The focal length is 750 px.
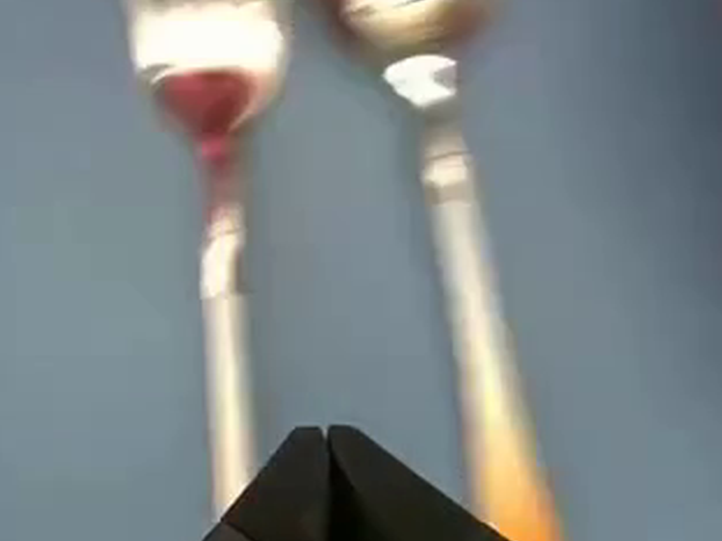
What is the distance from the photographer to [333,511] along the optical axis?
0.085 meters

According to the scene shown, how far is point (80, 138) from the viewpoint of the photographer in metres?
0.151

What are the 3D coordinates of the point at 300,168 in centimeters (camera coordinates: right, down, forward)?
(-1.3, -2.0, 15.2)

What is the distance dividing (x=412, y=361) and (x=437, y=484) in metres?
0.024

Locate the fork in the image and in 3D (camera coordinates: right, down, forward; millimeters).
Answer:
[205,96], at (-31, -35, 150)

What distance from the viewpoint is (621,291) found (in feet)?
0.507

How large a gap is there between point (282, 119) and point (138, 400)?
0.064 meters

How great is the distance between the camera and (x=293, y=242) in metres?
0.151

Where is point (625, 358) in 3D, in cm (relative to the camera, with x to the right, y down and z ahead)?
(5.0, 1.7, 15.3)

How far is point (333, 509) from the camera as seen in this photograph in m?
0.085

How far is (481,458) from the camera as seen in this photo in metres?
0.144

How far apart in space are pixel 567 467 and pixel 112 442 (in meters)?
0.090

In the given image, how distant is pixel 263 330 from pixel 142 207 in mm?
35

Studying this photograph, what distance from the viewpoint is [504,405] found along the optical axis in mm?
144

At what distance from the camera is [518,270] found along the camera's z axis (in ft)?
0.504
